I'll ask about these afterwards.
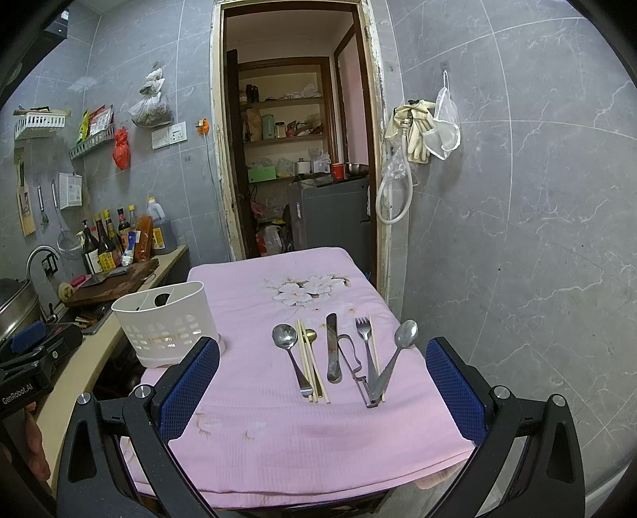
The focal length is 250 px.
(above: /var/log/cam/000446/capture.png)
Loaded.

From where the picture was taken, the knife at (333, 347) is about 0.39m away.
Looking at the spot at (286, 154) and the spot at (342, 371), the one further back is the spot at (286, 154).
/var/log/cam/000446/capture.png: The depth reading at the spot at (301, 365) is 0.36m.
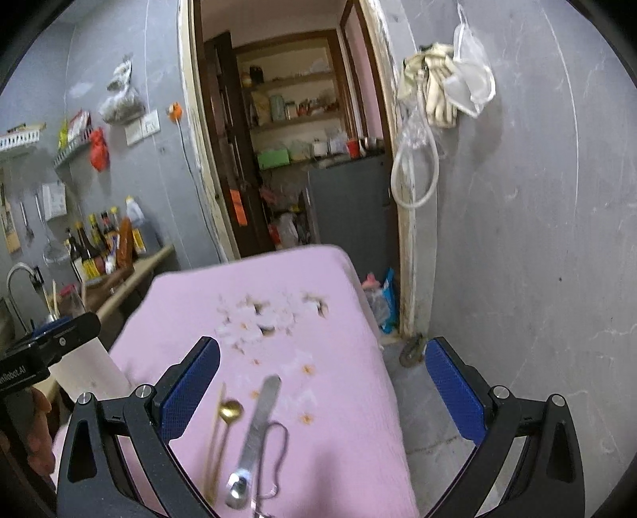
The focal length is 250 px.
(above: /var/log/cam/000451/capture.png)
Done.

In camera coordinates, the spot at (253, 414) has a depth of 0.22m.
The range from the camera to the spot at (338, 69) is 1.50m.
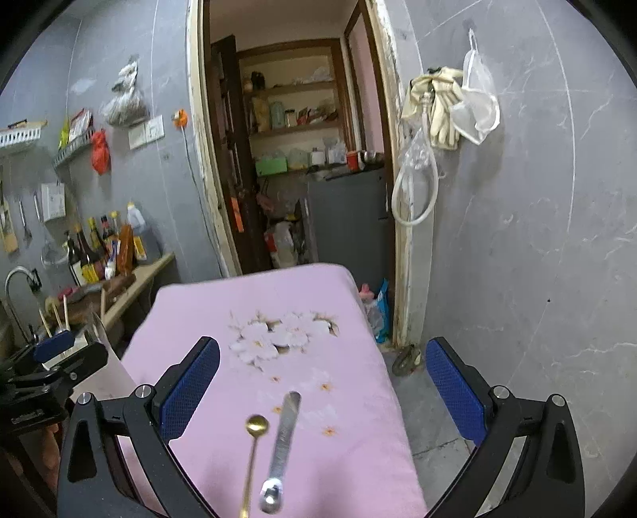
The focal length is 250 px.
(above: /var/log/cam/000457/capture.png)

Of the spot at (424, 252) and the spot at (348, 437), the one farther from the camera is the spot at (424, 252).
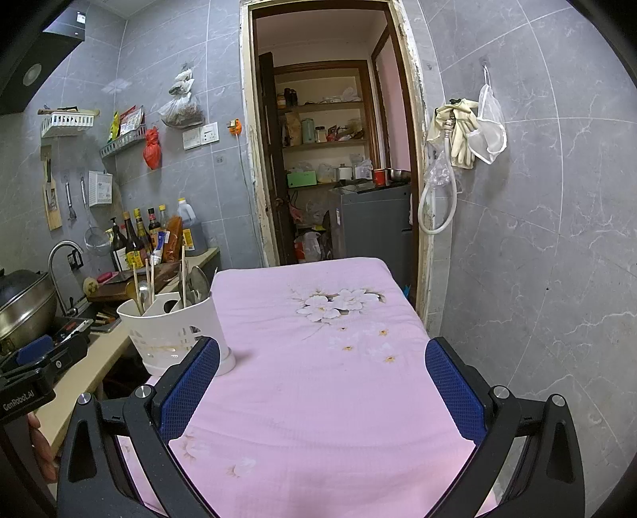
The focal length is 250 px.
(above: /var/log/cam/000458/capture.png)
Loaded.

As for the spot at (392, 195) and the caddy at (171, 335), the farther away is the spot at (392, 195).
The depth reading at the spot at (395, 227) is 1.39m.
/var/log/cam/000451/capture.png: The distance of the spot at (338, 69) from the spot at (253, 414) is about 2.21m.
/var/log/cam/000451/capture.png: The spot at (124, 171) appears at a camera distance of 0.69m.
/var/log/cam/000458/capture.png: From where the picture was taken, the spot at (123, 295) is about 0.58m away.
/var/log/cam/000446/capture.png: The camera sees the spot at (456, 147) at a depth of 0.63m.
